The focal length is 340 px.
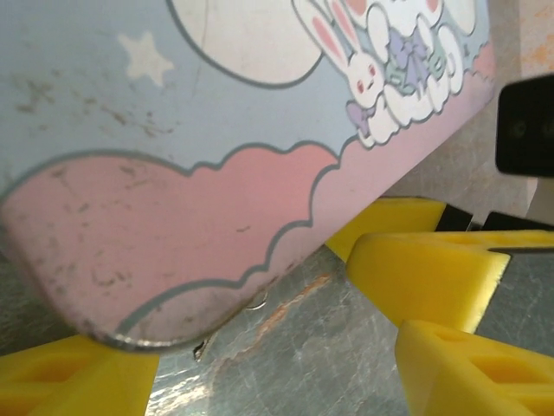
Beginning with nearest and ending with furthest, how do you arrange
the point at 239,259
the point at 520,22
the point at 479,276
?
the point at 239,259
the point at 479,276
the point at 520,22

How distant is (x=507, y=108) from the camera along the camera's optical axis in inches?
5.89

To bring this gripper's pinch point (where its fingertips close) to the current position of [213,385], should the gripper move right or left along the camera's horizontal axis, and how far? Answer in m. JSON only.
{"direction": "left", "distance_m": 0.023}

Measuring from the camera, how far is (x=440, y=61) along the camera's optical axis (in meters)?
0.099

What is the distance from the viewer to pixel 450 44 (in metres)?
0.104

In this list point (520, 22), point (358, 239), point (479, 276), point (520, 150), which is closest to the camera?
point (479, 276)

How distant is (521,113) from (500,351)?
0.386ft

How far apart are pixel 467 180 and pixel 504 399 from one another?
0.331 meters

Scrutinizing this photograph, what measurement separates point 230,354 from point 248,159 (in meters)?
0.098

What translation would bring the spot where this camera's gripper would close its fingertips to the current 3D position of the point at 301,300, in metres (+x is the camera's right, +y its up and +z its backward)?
(0.013, -0.009, -0.069)

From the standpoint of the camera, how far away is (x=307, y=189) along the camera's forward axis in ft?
0.233

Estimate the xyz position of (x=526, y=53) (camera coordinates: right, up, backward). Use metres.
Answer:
(0.452, 0.276, -0.600)

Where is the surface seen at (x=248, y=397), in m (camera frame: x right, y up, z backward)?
(-0.010, -0.077, -0.139)

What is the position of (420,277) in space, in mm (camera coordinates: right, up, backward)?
(40, -19, -92)

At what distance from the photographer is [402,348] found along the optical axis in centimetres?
9.0

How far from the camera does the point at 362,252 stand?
10.4 centimetres

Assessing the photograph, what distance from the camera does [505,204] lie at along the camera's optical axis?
44.2 cm

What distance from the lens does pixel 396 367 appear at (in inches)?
8.80

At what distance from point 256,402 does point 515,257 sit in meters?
0.112

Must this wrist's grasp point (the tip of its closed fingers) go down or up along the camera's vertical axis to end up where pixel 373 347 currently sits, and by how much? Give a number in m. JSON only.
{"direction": "down", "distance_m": 0.049}

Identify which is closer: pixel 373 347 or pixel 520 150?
pixel 520 150

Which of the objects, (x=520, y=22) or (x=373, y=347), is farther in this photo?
(x=520, y=22)

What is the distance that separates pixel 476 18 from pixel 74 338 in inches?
6.21

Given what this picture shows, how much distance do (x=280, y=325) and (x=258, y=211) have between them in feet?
0.339

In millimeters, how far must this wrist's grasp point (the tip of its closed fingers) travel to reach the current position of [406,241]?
45

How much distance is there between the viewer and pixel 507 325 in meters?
0.086

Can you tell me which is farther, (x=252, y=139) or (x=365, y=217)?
(x=365, y=217)
